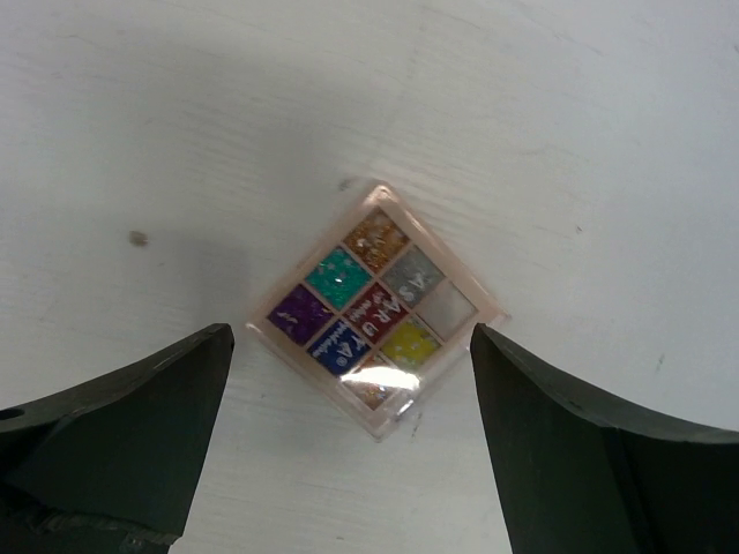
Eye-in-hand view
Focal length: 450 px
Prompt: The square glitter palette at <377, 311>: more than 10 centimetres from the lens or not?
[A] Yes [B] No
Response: [A]

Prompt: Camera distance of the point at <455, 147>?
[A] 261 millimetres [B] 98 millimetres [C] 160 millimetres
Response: [C]

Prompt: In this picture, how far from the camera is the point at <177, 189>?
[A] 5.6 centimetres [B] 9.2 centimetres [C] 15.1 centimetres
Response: [C]

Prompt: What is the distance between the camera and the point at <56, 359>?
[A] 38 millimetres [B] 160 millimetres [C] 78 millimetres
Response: [B]

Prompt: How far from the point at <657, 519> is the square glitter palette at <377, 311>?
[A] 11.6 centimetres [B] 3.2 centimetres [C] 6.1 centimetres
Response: [A]

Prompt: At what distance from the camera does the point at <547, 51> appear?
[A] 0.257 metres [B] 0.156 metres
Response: [B]

